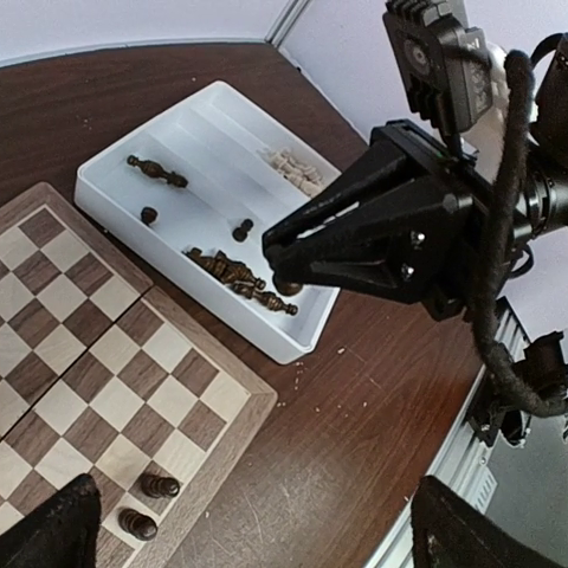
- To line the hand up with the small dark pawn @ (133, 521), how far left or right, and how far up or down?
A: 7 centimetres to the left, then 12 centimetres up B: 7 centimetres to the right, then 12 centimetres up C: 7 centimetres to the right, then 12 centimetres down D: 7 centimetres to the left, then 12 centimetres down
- D
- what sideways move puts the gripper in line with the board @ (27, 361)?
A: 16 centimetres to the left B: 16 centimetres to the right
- A
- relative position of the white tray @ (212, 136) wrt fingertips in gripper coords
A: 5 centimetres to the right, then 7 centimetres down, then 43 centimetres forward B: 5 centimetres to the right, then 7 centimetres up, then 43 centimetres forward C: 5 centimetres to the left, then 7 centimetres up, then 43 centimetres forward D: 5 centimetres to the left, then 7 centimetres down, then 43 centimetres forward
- C
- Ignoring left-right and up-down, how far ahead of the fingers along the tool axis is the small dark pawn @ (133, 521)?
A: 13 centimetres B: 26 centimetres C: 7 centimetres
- C
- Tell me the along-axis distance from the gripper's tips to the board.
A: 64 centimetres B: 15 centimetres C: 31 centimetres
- B
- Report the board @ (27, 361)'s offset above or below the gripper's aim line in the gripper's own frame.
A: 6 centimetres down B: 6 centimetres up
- A
